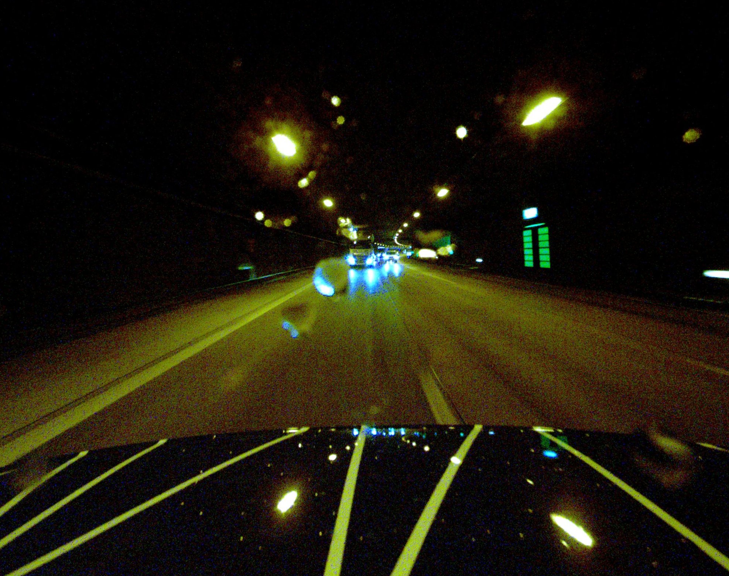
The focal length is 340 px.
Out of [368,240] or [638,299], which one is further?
[368,240]

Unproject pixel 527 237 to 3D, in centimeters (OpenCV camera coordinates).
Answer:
(948, -292, 1930)

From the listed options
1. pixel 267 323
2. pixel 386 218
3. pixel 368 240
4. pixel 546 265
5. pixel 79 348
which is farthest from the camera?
pixel 368 240

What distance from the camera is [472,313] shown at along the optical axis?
8900 millimetres

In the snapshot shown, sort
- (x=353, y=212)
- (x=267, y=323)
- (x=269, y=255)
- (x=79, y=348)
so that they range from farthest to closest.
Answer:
1. (x=353, y=212)
2. (x=269, y=255)
3. (x=267, y=323)
4. (x=79, y=348)

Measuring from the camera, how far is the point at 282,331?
752 cm

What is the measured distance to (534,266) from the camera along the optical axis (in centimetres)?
1896

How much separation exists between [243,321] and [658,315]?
10.1 m

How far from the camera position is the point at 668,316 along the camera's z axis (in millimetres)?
7834

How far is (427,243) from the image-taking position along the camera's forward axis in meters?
58.5

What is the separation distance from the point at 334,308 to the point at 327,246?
40424mm

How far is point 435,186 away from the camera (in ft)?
57.5

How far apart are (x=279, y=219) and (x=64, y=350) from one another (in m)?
18.4

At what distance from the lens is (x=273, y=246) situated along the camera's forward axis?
2403cm

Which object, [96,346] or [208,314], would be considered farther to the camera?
[208,314]

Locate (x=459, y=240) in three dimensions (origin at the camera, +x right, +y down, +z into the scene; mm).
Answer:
(9901, -4921, 34670)

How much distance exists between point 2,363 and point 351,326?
5.90 meters

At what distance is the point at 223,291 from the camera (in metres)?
14.7

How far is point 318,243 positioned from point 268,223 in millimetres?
20352

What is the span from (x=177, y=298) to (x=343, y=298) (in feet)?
19.2

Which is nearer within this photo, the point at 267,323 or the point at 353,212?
the point at 267,323

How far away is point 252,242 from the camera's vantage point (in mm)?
19211

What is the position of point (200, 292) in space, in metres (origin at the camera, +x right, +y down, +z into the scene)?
(-6.60, 0.16, 13.61)
